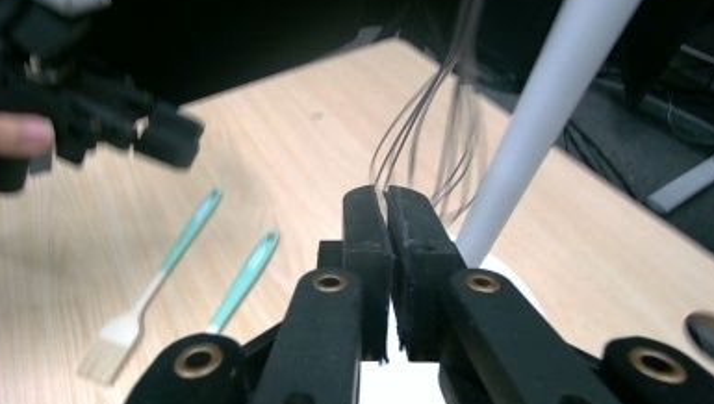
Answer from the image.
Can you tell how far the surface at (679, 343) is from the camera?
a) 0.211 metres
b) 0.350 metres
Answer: b
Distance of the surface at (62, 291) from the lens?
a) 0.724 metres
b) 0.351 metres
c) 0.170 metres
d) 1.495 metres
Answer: b
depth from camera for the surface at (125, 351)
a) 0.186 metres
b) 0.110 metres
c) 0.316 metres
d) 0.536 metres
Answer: c
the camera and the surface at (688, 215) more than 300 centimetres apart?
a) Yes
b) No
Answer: b
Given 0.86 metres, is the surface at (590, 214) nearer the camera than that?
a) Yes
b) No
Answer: a
